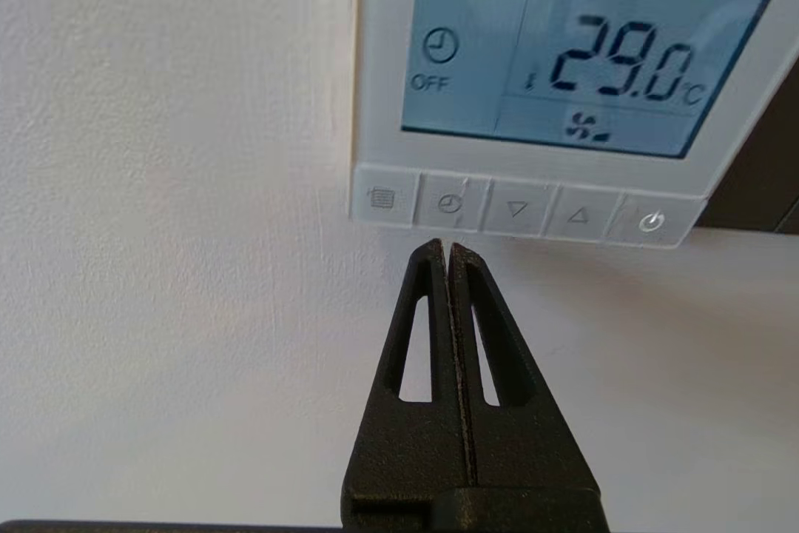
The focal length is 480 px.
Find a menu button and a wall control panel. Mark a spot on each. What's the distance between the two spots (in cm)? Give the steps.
Menu button: at (382, 198), depth ≈ 11.3 cm
Wall control panel: at (524, 112), depth ≈ 10.0 cm
Difference in the image plane ≈ 3.5 cm
Depth difference = 11.3 - 10.0 = 1.3 cm
Distance = sqrt(difference in the image plane^2 + depth difference^2) = sqrt(3.5^2 + 1.3^2) = 3.7 cm
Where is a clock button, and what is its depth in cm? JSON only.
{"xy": [450, 203], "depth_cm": 11.4}
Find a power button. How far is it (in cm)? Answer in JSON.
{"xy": [652, 220], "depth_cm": 11.7}
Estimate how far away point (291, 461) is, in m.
0.220
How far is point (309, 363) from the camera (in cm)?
17.6
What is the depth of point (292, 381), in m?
0.183
